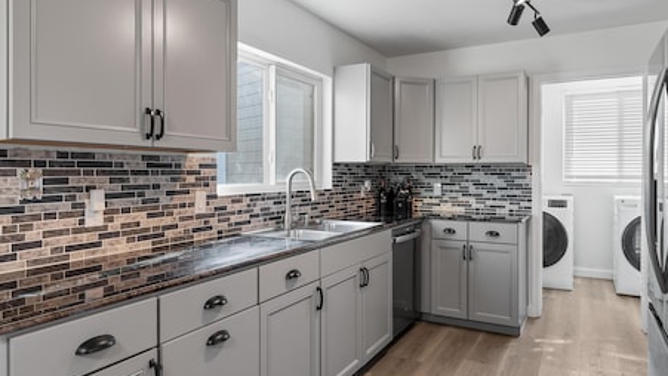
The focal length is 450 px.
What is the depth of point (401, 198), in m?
4.18
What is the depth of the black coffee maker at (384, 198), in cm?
422.3
